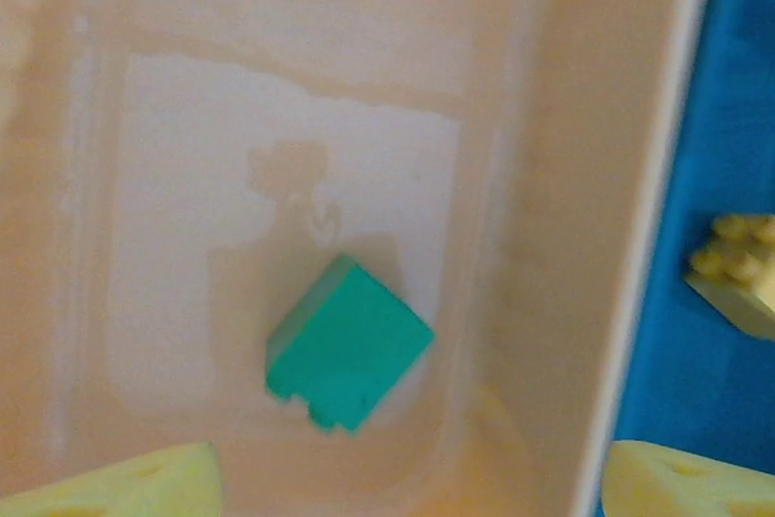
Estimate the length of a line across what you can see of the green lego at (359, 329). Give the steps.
True size ≈ 3.9 cm
Edges: (300, 398), (392, 292)
Size in pixels = √((392 − 300)² + (398 − 292)²) = 140 px
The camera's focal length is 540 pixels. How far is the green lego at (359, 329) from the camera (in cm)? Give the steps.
Distance from the camera = focal length × true size ÷ size in pixels = 540 × 3.9 ÷ 140 = 15.0 cm
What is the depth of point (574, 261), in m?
0.149
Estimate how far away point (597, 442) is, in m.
0.134
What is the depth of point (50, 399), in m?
0.160
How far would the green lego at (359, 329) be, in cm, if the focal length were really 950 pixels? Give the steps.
Distance from the camera = focal length × true size ÷ size in pixels = 950 × 3.9 ÷ 140 = 26.5 cm
